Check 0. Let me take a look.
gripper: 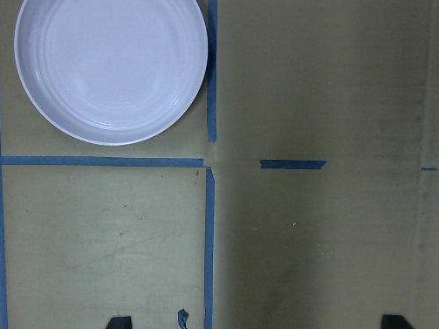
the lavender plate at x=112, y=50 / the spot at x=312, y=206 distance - 281 mm.
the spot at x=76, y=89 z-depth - 449 mm.
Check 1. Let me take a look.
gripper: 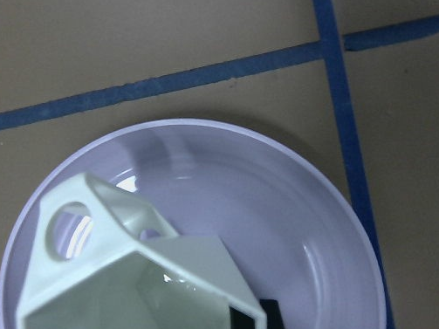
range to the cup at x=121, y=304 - 189 mm.
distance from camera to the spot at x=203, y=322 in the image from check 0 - 476 mm.
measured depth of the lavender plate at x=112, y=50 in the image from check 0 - 445 mm.
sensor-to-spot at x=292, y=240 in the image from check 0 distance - 465 mm.
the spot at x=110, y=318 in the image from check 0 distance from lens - 477 mm.
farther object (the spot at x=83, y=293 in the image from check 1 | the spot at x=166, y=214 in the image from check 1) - The spot at x=166, y=214 in the image from check 1.
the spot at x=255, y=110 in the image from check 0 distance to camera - 452 mm.
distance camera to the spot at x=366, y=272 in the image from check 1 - 200 mm.
